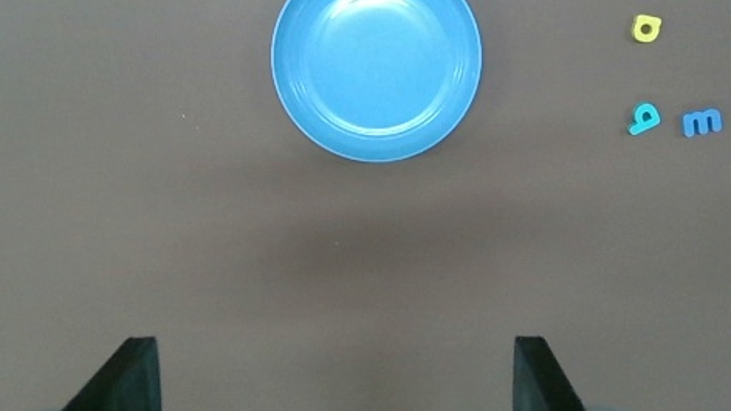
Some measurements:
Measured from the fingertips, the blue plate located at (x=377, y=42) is 44 centimeters away.
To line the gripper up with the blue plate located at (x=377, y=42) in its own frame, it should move 1 centimeter right and 10 centimeters up.
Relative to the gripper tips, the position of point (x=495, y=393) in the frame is lower.
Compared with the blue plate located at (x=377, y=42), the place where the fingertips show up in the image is lower.
